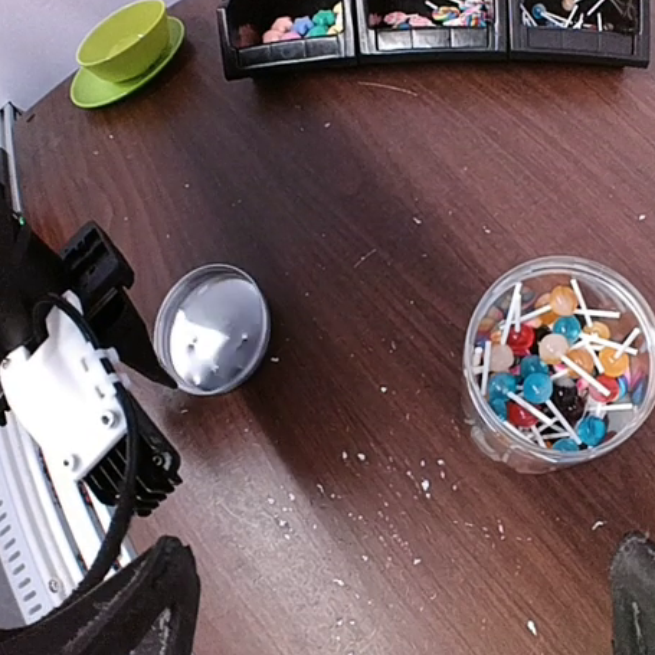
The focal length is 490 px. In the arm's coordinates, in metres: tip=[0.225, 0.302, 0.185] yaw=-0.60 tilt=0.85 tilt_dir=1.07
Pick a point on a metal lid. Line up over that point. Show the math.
Metal lid: at (215, 318)
Spot straight below the gripper: (437, 539)
Error right in the picture ≈ -0.145 m
Error up in the picture ≈ 0.141 m
Picture right, in the arm's axes = (cos(yaw), sin(yaw)) = (cos(-0.60), sin(-0.60)) = (0.825, -0.565)
Picture up, in the arm's axes = (-sin(yaw), cos(yaw)) = (0.565, 0.825)
Move = error right × picture right + error up × picture up = -0.145 × (0.825, -0.565) + 0.141 × (0.565, 0.825) = (-0.040, 0.198) m
Goal = tip + move = (0.225, 0.302) + (-0.040, 0.198) = (0.185, 0.500) m
Distance to move = √((-0.040)² + 0.198²) = 0.202 m
Lined up before moving (within 0.02 m)? 0.202 ≥ 0.02, so no
